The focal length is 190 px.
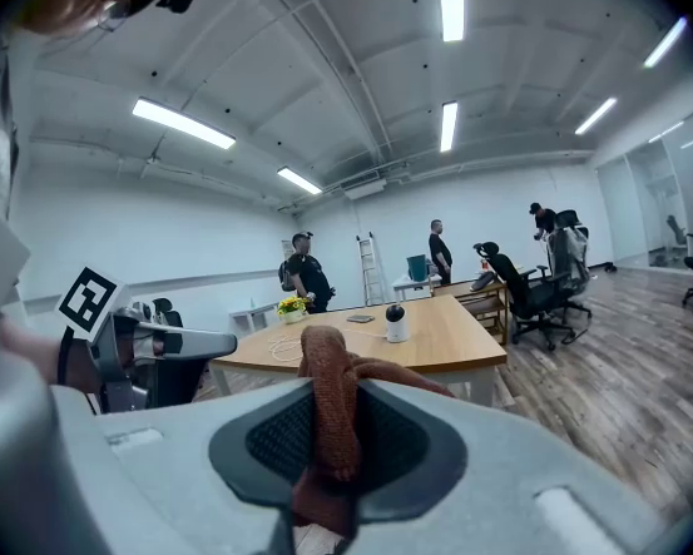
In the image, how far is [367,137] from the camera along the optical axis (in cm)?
303.5

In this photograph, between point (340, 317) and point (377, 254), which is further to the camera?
point (377, 254)

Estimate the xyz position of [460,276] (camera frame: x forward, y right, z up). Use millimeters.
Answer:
(3861, 2539, 38)

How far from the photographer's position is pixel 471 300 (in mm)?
1816

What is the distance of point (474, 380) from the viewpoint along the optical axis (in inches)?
13.82

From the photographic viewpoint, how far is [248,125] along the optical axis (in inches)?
86.42

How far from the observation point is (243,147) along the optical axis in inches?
90.88

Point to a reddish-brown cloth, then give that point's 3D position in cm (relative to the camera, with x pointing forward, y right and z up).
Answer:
(328,395), at (8.3, -0.8, -5.8)

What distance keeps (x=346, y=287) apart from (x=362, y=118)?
12.173ft

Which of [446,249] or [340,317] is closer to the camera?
[340,317]

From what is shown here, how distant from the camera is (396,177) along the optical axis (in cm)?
387.9

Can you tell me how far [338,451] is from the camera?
7.2 cm

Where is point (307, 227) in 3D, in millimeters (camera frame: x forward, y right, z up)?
(5257, -1108, 1442)

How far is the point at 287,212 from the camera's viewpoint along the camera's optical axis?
4878 mm

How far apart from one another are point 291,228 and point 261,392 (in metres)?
5.307

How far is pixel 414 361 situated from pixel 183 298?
315.0 cm

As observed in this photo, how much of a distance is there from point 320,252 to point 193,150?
144.57 inches
